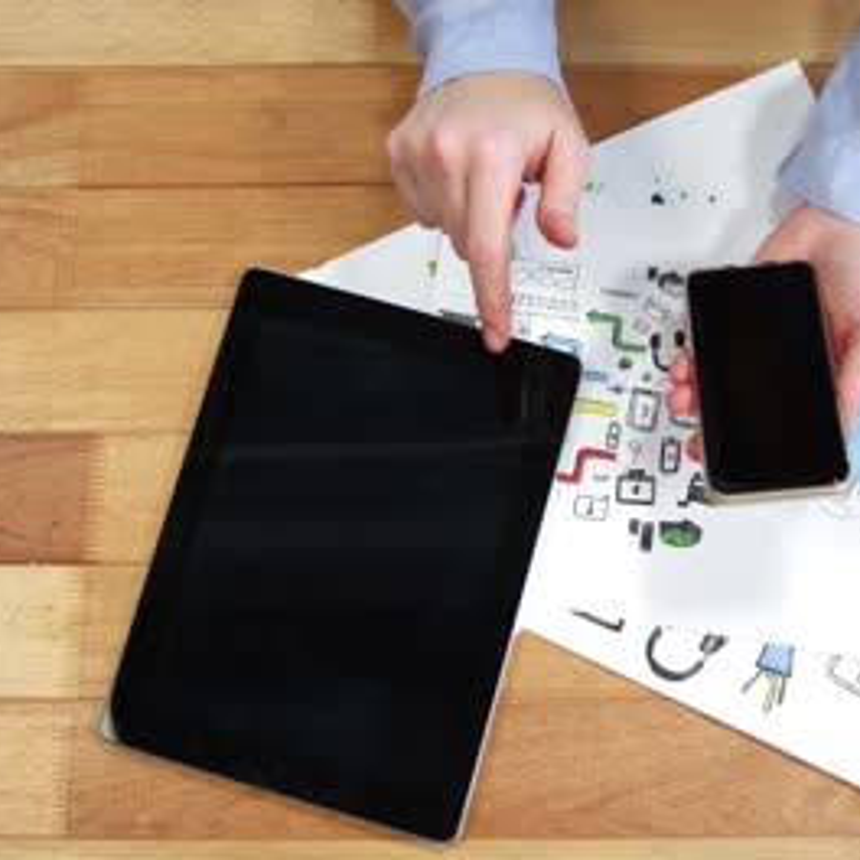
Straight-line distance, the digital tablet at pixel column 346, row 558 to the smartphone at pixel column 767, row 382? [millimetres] 239
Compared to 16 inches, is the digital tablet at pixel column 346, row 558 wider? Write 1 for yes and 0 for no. 0
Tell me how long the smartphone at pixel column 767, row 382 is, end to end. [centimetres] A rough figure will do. 11
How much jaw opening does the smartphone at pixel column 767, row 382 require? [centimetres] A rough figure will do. 6
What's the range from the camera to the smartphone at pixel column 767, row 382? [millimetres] 888
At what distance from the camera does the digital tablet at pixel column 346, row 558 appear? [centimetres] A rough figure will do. 96
